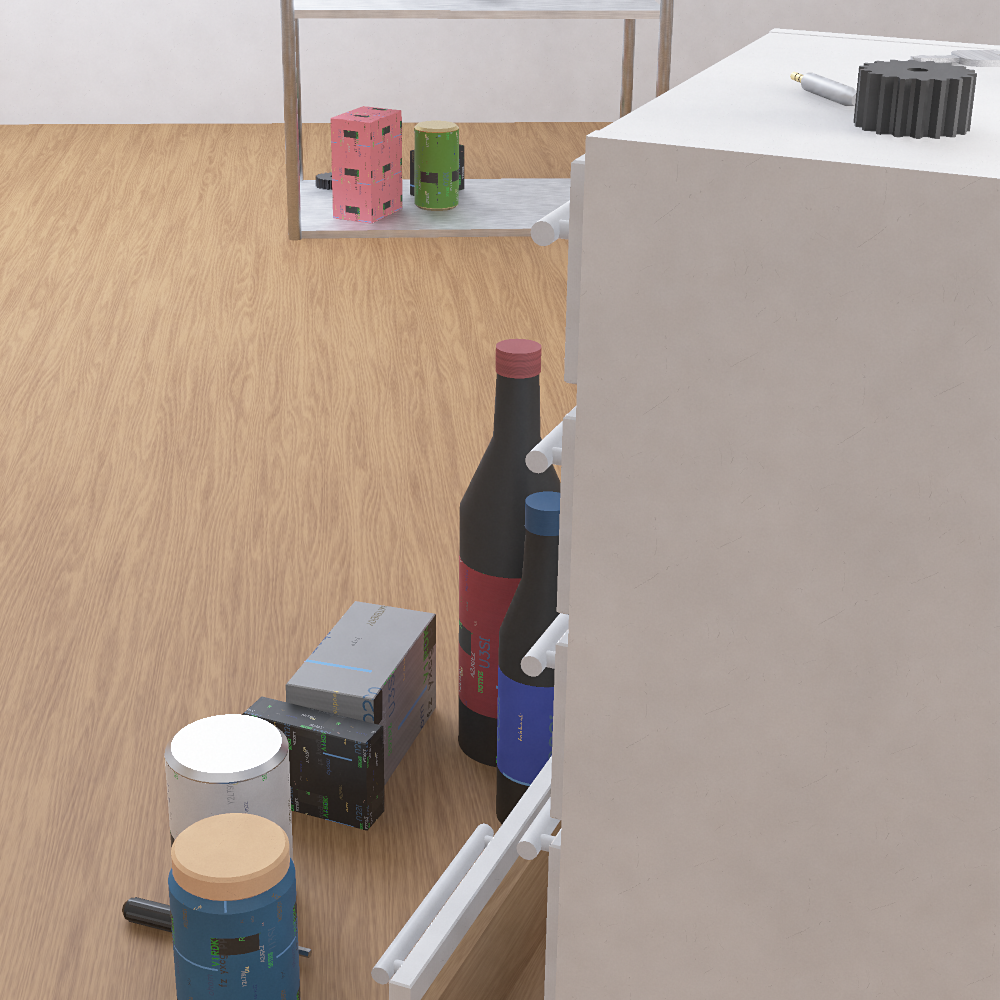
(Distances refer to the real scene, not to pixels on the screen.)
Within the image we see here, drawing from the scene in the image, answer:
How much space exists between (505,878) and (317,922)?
0.159 m

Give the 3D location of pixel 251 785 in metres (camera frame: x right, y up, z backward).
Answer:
(-0.146, -0.168, -1.019)

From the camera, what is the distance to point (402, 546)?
5.091 feet

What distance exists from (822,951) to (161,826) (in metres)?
0.555

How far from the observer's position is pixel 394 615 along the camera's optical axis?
4.134ft

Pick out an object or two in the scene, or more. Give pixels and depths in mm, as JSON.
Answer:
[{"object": "gear", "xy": [914, 98], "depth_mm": 642}, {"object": "box", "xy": [374, 674], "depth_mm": 1181}]

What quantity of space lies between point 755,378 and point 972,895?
229 mm

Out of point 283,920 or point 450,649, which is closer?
point 283,920

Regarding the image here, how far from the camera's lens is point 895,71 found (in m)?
0.652

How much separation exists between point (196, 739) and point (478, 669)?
0.752ft

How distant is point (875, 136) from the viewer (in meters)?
0.647

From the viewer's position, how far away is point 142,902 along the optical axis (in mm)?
1057

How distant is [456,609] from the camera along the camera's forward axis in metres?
1.443

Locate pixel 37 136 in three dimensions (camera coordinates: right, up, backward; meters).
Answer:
(-0.812, 0.638, -3.047)

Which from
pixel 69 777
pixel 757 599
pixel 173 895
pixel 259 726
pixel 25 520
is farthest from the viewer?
pixel 25 520

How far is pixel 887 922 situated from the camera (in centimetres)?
71.6

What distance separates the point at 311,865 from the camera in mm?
1117

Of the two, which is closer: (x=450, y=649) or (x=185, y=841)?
(x=185, y=841)
